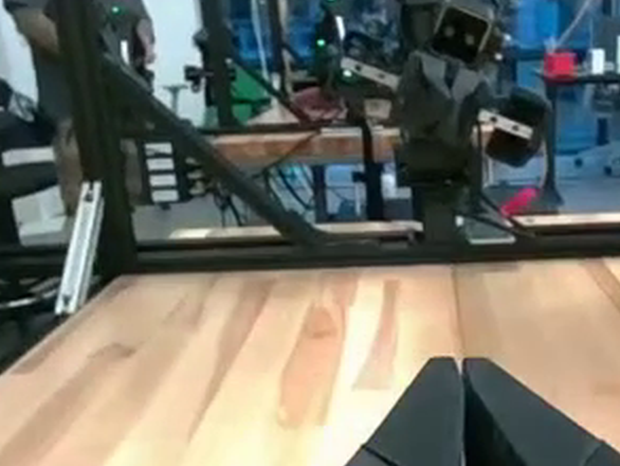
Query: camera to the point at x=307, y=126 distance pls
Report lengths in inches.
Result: Approx. 75.6 inches.
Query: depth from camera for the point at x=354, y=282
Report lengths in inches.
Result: Approx. 28.4 inches.
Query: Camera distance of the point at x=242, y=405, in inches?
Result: Approx. 19.4 inches.
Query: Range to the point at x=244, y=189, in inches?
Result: Approx. 30.0 inches.
